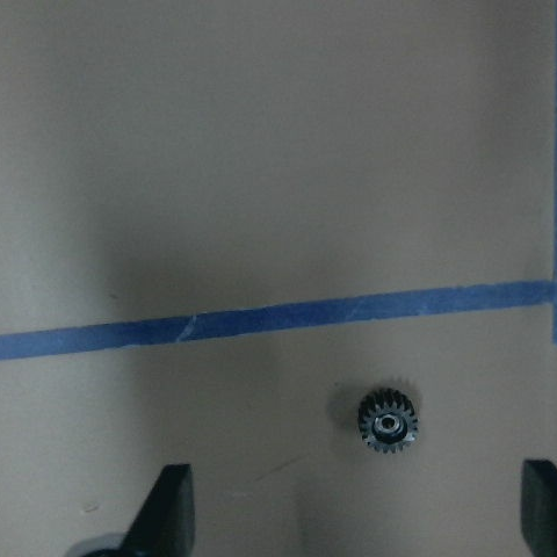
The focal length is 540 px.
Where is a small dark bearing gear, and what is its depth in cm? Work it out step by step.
Location: (386, 420)
Edges: (388, 389), (388, 451)
Apparent span = 451 - 389 = 62 px
Actual span ~ 2.4 cm
Depth = focal length * actual span / apparent span = 540 * 2.4 / 62 = 20.9 cm
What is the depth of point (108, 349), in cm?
20.3
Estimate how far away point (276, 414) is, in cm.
21.0
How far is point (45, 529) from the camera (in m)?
0.22
